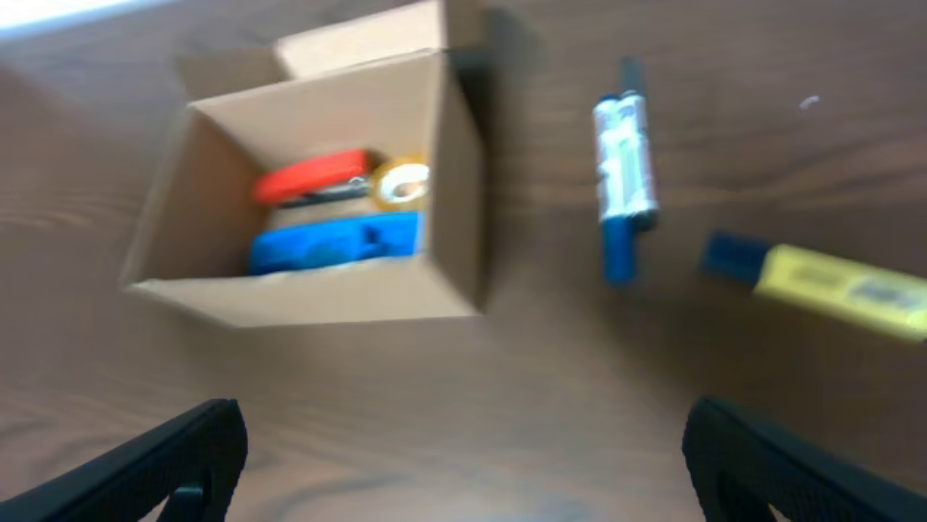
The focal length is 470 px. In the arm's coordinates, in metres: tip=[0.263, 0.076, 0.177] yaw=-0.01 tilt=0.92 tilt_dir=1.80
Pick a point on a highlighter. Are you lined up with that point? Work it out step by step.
Highlighter: pixel (871, 296)
Going straight down, the gripper lands at: (561, 469)
Gap right in the image ≈ 0.162 m
Gap up in the image ≈ 0.079 m
Image right, in the arm's axes = (cos(yaw), sin(yaw)) = (cos(-0.01), sin(-0.01)) = (1.000, -0.010)
Image up, in the arm's axes = (-sin(yaw), cos(yaw)) = (0.010, 1.000)
Move = gap right * image right + gap up * image up = 0.162 * (1.000, -0.010) + 0.079 * (0.010, 1.000) = (0.163, 0.077) m
New position = tip + move = (0.263, 0.076) + (0.163, 0.077) = (0.426, 0.153) m
Distance to move = sqrt(0.163^2 + 0.077^2) = 0.180 m
Lined up (within 0.02 m)? 0.180 >= 0.02, so no
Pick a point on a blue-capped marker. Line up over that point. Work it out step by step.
Blue-capped marker: pixel (619, 113)
Going straight down, the gripper lands at: (561, 469)
Gap right in the image ≈ 0.059 m
Gap up in the image ≈ 0.221 m
Image right, in the arm's axes = (cos(yaw), sin(yaw)) = (cos(-0.01), sin(-0.01)) = (1.000, -0.010)
Image up, in the arm's axes = (-sin(yaw), cos(yaw)) = (0.010, 1.000)
Move = gap right * image right + gap up * image up = 0.059 * (1.000, -0.010) + 0.221 * (0.010, 1.000) = (0.061, 0.220) m
New position = tip + move = (0.263, 0.076) + (0.061, 0.220) = (0.324, 0.296) m
Distance to move = sqrt(0.061^2 + 0.220^2) = 0.228 m
Lined up to begin with (within 0.02 m)? 0.228 >= 0.02, so no
